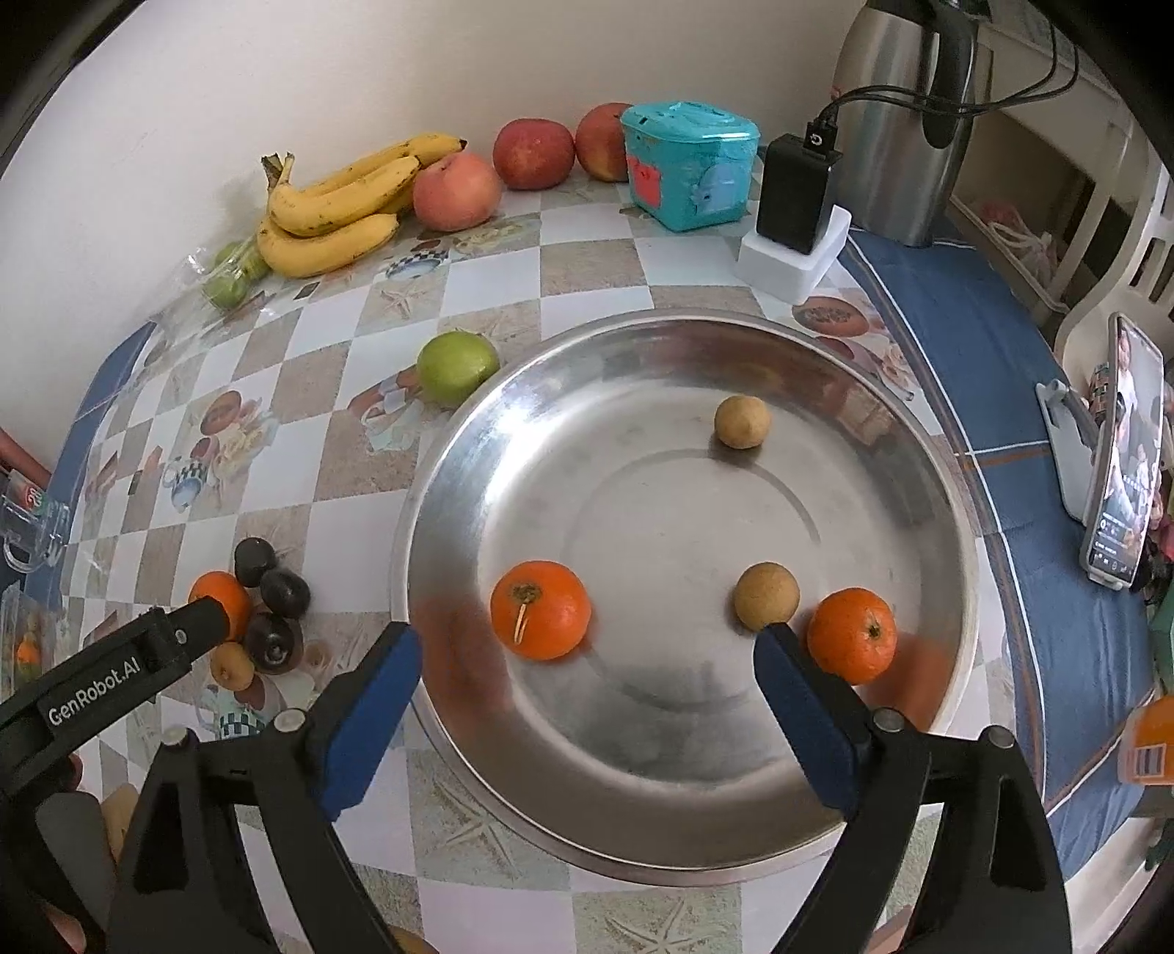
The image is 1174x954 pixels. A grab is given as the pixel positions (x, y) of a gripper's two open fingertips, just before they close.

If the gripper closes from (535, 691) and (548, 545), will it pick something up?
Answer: Yes

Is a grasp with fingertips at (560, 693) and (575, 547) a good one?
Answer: Yes

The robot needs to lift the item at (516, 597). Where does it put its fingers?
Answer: [[494, 671], [597, 561]]

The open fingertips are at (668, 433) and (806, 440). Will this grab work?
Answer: Yes

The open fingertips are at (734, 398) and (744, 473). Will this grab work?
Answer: Yes

